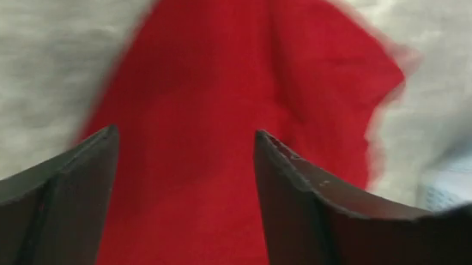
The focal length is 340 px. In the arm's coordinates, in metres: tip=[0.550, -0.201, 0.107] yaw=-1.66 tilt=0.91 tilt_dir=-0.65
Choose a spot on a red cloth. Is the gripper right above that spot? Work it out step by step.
Red cloth: pixel (239, 51)
Going straight down, the gripper lands at: (120, 108)
Error right in the image ≈ 0.092 m
Error up in the image ≈ 0.036 m
Image right, in the arm's axes = (cos(yaw), sin(yaw)) = (cos(-1.66), sin(-1.66)) = (-0.089, -0.996)
Image up, in the arm's axes = (-sin(yaw), cos(yaw)) = (0.996, -0.089)
Move = error right × image right + error up × image up = 0.092 × (-0.089, -0.996) + 0.036 × (0.996, -0.089) = (0.028, -0.095) m
Goal = tip + move = (0.550, -0.201) + (0.028, -0.095) = (0.578, -0.296) m
Length of the move = √(0.028² + (-0.095)²) = 0.099 m
Lined up (within 0.02 m)? 0.099 ≥ 0.02, so no
